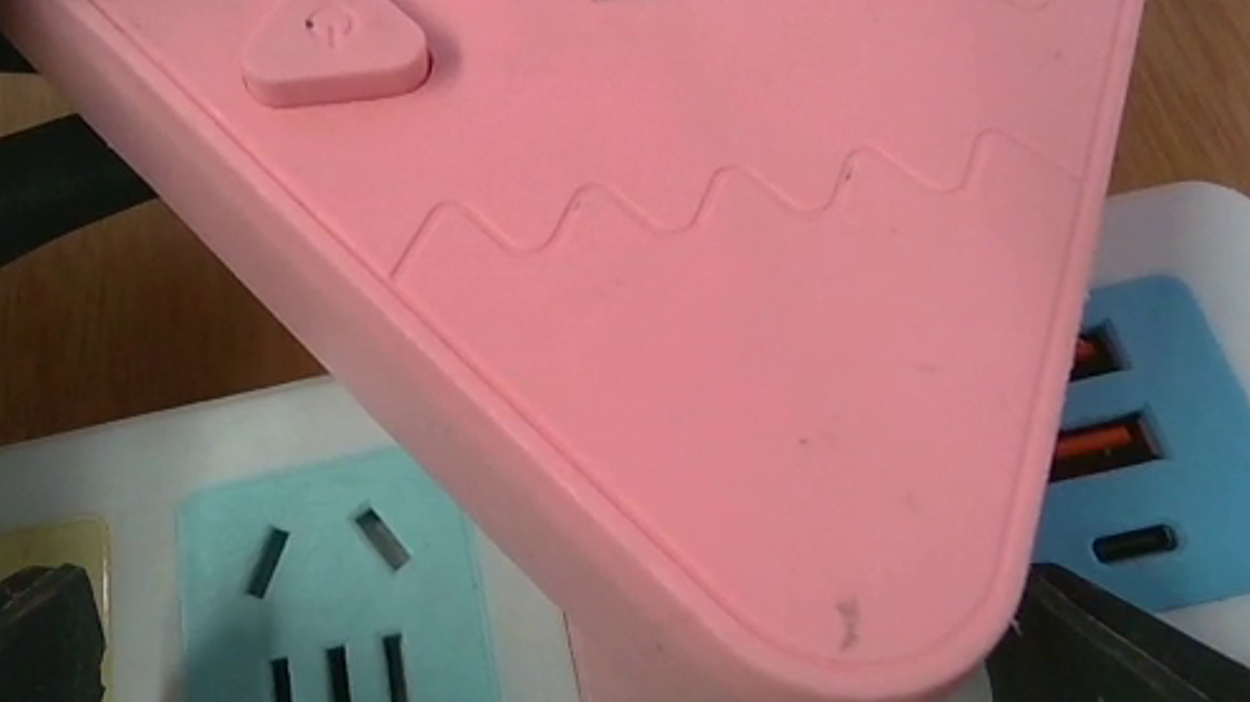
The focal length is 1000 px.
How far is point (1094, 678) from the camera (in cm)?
7.5
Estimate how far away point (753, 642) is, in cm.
6.9
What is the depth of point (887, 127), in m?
0.086
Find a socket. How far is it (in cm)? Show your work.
Location: (339, 650)
Opposite edges: (186, 650), (480, 601)
Apparent size = √((480 - 186)² + (650 - 601)²) = 298 px
True size ≈ 3.3 cm
Depth = focal length × true size / apparent size = 1000 × 3.3 / 298 = 11.1 cm
